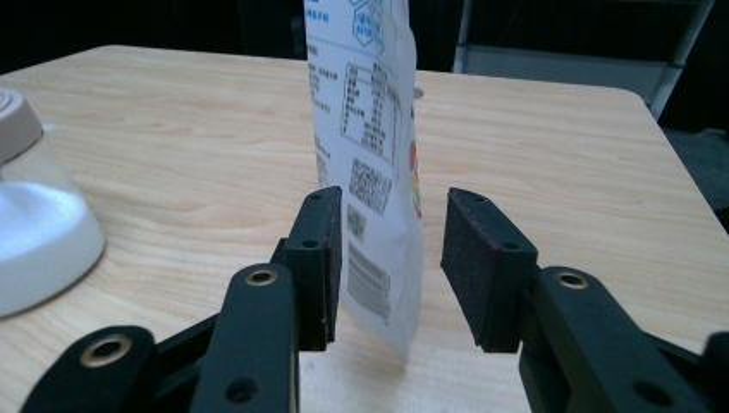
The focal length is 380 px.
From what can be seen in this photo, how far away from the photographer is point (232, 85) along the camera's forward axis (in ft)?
1.497

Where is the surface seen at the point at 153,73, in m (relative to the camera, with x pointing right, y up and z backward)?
(-0.286, 0.182, -0.506)

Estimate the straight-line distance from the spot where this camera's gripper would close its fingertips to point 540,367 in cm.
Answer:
5.5

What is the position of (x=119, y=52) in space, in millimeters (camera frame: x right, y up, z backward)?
(-393, 247, -596)

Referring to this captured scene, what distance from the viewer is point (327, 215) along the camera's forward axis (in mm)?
87

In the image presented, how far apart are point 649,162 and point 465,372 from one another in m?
0.247

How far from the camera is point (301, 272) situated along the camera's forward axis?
7.4cm

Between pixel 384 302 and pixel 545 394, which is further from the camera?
pixel 384 302

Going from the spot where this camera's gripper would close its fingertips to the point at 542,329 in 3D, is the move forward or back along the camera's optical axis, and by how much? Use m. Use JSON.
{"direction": "back", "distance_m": 0.046}

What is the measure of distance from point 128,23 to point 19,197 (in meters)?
1.321

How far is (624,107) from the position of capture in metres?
0.376

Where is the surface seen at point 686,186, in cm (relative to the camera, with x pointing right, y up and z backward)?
(23.0, 1.4, -26.4)

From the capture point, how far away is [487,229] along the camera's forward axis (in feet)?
0.265

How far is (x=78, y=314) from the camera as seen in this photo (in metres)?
0.189

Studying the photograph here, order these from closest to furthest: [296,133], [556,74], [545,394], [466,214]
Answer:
1. [545,394]
2. [466,214]
3. [296,133]
4. [556,74]

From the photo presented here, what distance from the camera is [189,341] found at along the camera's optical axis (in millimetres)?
65

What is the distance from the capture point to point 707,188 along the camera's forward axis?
1.288m

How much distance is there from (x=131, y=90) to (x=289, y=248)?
1.612 ft

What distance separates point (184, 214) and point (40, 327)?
97mm

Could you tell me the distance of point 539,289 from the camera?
0.069 metres

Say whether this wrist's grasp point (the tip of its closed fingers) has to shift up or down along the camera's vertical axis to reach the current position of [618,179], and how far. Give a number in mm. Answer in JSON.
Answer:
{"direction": "up", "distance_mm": 26}

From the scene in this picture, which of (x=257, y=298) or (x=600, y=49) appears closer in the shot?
(x=257, y=298)

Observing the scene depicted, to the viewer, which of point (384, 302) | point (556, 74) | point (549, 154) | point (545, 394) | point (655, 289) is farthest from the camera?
point (556, 74)

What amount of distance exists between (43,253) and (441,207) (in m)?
0.224

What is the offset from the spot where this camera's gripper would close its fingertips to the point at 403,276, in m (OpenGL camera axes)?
(0.004, -0.017, -0.011)

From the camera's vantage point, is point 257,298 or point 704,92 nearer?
point 257,298
